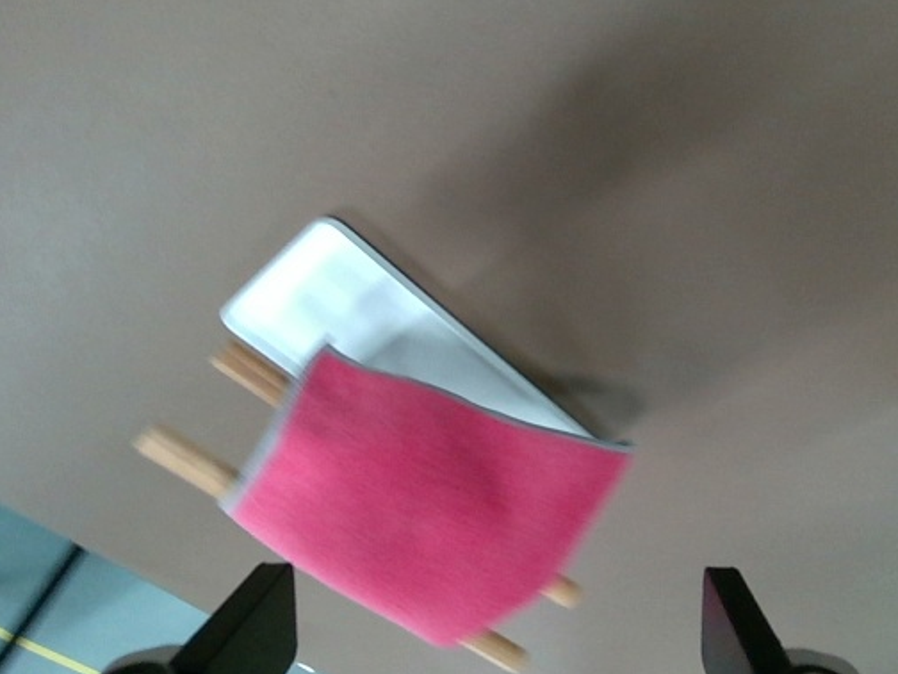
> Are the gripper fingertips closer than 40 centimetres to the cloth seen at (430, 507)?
Yes
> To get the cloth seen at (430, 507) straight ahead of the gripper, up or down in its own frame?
Down
